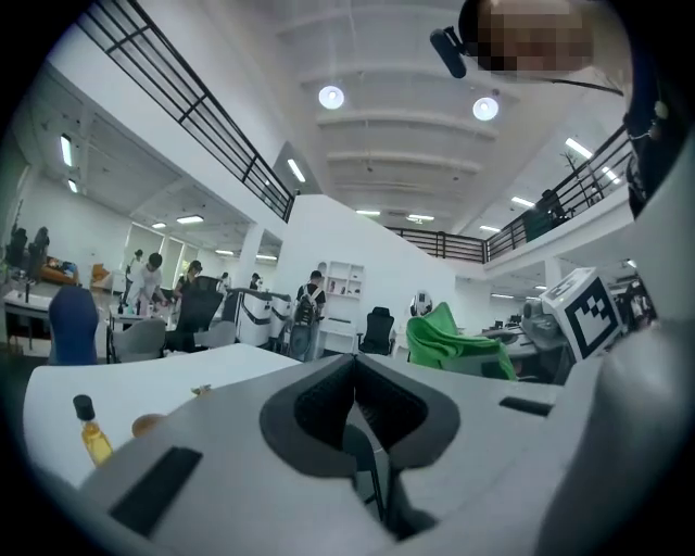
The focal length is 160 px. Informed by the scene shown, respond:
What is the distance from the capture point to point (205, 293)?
1184mm

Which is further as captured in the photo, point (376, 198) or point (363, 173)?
point (376, 198)

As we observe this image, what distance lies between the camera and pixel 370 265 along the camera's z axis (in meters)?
3.047

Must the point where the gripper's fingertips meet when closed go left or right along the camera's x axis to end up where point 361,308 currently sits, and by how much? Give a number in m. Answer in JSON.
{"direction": "right", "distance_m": 0.201}

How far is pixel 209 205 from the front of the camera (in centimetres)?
247.7

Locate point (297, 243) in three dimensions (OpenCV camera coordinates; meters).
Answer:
(-1.109, -0.686, 3.332)

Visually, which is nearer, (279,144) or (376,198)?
(279,144)

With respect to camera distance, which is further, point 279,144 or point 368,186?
point 368,186

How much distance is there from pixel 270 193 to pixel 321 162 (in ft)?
8.128

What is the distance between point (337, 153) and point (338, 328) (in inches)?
210.61

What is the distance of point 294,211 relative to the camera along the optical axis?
3551 mm

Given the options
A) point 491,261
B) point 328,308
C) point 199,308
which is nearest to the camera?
point 199,308

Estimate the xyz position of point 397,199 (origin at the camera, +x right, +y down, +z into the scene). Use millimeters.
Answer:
(1999, -3182, 6251)

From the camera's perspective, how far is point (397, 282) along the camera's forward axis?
116.34 inches

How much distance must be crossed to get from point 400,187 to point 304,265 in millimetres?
4853

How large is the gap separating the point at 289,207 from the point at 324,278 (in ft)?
6.918

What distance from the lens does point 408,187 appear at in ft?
18.086

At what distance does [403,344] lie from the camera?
2.412m

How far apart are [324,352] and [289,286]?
146.2 centimetres

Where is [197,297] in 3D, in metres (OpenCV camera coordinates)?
(-1.308, 0.180, 1.101)

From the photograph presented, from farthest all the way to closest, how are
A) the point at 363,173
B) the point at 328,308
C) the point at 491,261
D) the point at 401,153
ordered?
the point at 363,173 → the point at 401,153 → the point at 491,261 → the point at 328,308

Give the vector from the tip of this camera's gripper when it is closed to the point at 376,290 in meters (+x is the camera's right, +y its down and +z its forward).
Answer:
(0.481, 0.209, 2.848)

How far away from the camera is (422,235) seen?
15.281 feet

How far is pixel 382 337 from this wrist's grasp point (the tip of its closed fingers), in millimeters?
2787

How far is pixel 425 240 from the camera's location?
4.561m

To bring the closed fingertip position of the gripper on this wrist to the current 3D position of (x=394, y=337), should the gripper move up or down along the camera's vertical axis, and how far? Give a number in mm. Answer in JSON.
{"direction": "down", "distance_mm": 1008}

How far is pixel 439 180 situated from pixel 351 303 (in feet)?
17.535
